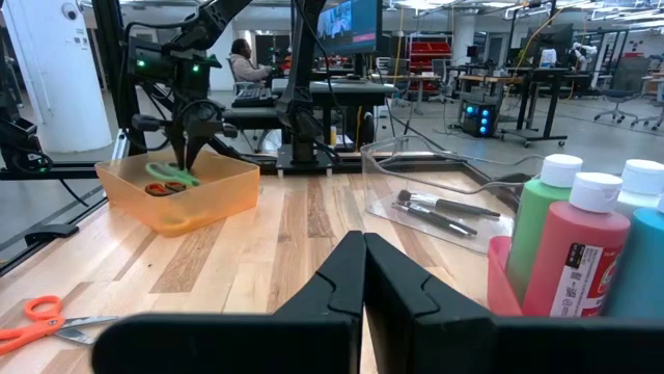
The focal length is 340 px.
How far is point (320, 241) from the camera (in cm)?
47.8
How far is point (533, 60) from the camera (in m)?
3.954
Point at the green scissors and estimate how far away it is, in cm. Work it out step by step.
Pixel: (164, 171)
Edge pixels: (145, 168), (192, 175)
Size in pixels = √((192 - 145)² + (175 - 168)²) = 48 px
Actual size ≈ 9.3 cm
Distance from the camera = focal length · actual size / size in pixels = 340 · 9.3 / 48 = 65.9 cm
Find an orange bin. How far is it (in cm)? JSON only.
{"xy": [176, 213], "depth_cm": 47.6}
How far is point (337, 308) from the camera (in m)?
0.061
